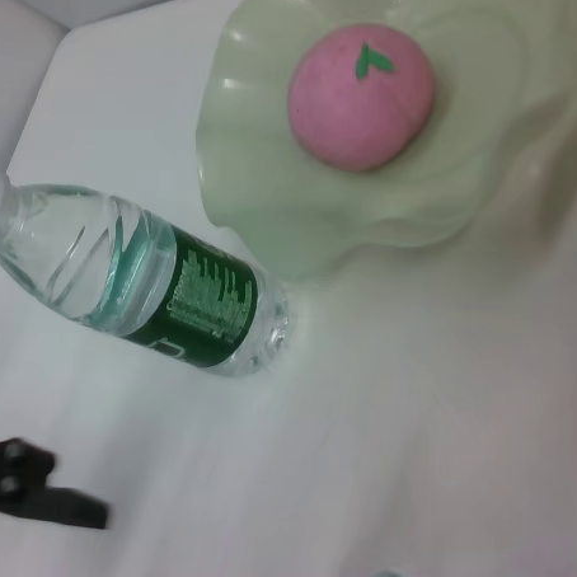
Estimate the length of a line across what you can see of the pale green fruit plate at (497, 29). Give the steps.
Physical size ≈ 17.6 cm
Edge pixels: (198, 123), (558, 123)
Apparent size = 558 - 198 = 360 px
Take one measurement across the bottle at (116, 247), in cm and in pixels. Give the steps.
Physical size ≈ 5.7 cm
Edge pixels: (82, 323), (135, 205)
Apparent size = sqrt((135 - 82)^2 + (323 - 205)^2) = 129 px
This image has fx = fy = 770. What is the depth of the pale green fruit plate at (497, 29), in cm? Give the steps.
Distance from the camera = focal length * physical size / apparent size = 770 * 17.6 / 360 = 37.6 cm
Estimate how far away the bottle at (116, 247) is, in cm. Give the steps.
Distance from the camera = focal length * physical size / apparent size = 770 * 5.7 / 129 = 34.0 cm
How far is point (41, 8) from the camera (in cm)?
72.8
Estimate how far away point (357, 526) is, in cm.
32.1
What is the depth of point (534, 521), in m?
0.27
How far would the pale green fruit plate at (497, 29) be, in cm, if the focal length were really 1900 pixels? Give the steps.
Distance from the camera = focal length * physical size / apparent size = 1900 * 17.6 / 360 = 92.9 cm
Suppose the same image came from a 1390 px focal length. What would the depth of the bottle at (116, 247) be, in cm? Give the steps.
Distance from the camera = focal length * physical size / apparent size = 1390 * 5.7 / 129 = 61.4 cm
